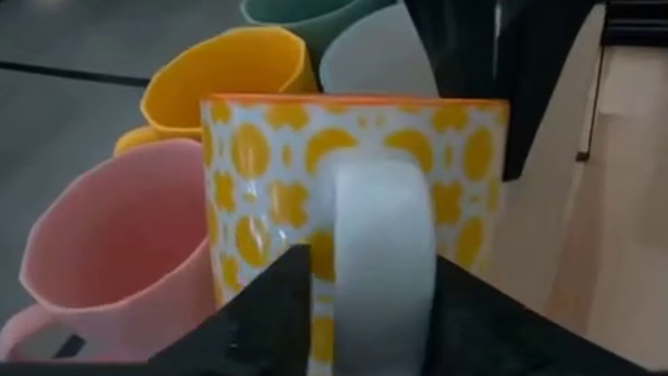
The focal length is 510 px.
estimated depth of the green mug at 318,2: 13.0 in
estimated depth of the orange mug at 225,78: 11.1 in
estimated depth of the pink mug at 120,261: 8.8 in
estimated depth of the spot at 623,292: 14.8 in
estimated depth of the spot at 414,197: 3.4 in
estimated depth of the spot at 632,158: 18.1 in
